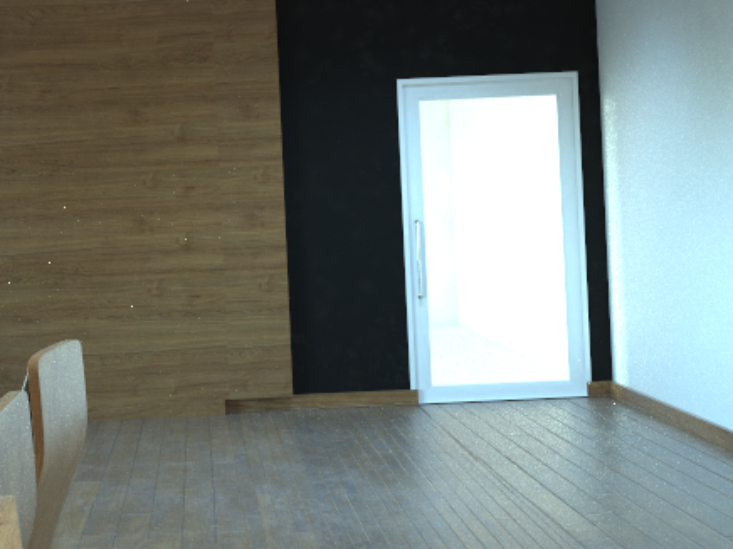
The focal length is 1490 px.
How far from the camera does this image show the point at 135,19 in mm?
9614

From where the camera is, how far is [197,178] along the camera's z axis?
9.71 metres

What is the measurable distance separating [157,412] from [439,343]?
193 cm

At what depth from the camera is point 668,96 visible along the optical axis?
28.5 feet

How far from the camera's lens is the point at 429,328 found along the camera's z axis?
33.0 ft

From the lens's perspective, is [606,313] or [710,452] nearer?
[710,452]

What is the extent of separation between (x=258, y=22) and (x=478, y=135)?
1650 mm

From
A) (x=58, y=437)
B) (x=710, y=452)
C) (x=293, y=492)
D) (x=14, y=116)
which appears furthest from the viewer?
(x=14, y=116)

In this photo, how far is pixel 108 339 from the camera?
9688 millimetres

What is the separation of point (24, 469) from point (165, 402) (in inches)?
304

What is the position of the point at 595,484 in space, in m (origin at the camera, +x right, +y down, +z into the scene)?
(1.06, 0.97, 7.17)

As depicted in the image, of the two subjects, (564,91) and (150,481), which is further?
(564,91)

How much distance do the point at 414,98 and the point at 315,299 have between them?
4.90 ft

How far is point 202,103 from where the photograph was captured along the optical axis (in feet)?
31.8

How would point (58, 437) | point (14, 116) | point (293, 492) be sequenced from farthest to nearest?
1. point (14, 116)
2. point (293, 492)
3. point (58, 437)

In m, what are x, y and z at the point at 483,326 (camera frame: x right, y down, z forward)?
(0.77, 0.34, 10.10)

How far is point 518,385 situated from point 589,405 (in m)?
0.55

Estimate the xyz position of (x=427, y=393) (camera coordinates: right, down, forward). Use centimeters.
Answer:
(40, 79, 1005)

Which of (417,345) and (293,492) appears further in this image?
(417,345)

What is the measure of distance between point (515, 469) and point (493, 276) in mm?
2672

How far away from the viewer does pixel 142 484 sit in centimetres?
743

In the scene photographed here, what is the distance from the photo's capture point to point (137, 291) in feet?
31.8

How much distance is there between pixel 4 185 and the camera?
31.4 feet
